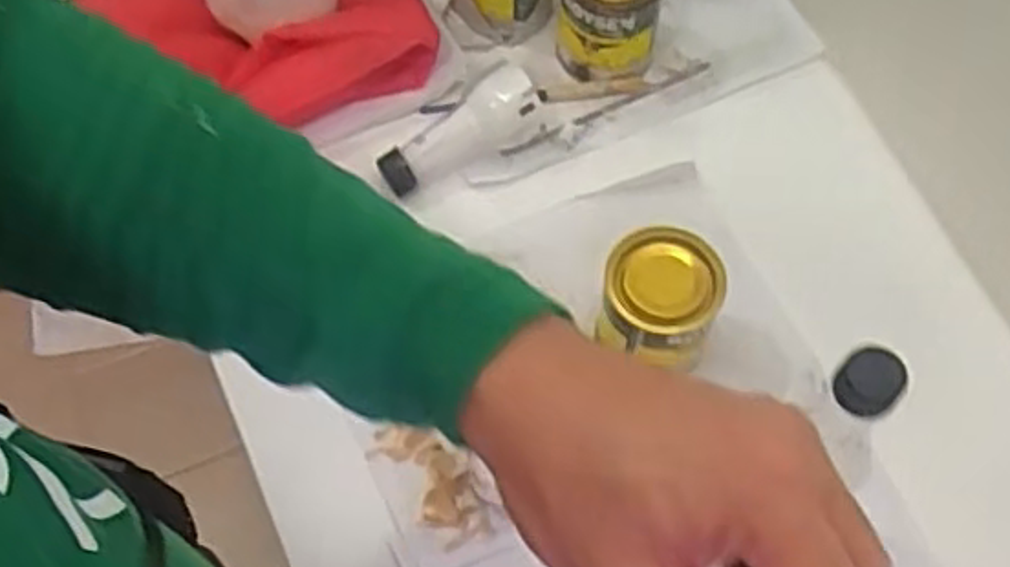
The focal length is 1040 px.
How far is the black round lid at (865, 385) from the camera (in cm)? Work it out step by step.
Endpoints: (894, 351), (846, 415)
Physical span: about 3.6 cm
Apparent span = sqrt((894 - 846)^2 + (415 - 351)^2) = 80 px
Distance = focal length * physical span / apparent span = 1040 * 3.6 / 80 = 46.8 cm
